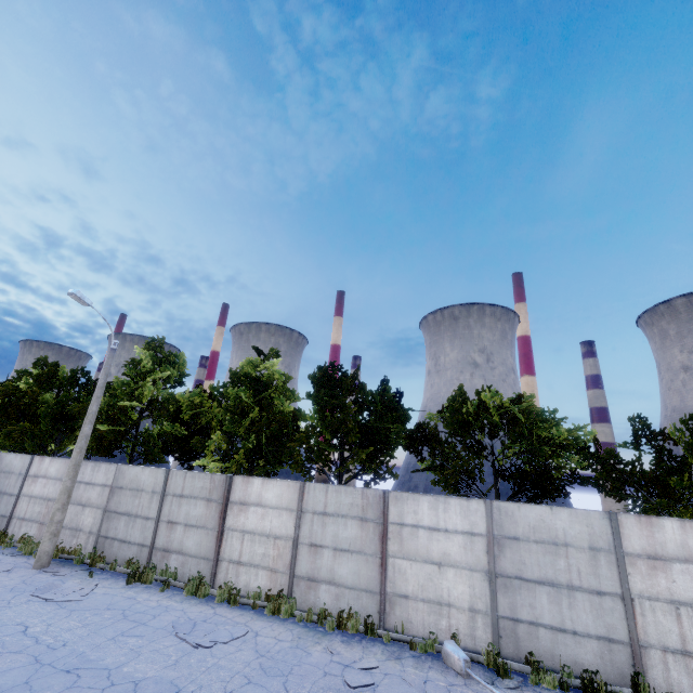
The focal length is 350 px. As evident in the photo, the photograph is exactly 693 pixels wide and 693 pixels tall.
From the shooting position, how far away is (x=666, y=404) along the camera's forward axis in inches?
2847

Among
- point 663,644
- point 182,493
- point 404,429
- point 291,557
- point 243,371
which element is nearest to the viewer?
point 663,644

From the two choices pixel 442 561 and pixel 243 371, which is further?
pixel 243 371

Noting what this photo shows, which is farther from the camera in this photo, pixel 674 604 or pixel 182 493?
pixel 182 493

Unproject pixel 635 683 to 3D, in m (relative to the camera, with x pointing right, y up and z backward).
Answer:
(6.39, -7.47, -7.68)

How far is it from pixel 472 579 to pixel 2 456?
2326 centimetres

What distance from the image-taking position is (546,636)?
870 cm

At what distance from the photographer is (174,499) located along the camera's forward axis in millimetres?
13609

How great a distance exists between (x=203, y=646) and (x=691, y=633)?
36.8 ft

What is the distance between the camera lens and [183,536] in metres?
13.0

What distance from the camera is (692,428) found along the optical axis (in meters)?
12.0

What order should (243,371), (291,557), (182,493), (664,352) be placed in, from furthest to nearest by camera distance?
(664,352) > (243,371) > (182,493) > (291,557)

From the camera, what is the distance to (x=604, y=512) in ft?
30.0

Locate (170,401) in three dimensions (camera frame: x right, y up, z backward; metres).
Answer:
(-9.73, -3.02, -19.16)

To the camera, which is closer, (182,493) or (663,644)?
(663,644)

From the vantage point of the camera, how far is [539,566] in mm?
9211

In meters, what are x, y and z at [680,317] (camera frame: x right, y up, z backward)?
(68.63, 5.90, -71.19)

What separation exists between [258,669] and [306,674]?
3.48ft

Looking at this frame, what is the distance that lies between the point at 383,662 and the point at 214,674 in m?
3.84

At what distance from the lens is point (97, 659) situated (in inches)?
290

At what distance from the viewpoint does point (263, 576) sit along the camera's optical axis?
11547mm

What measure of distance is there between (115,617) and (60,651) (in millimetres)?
1895

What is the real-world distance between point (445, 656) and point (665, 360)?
9276 centimetres
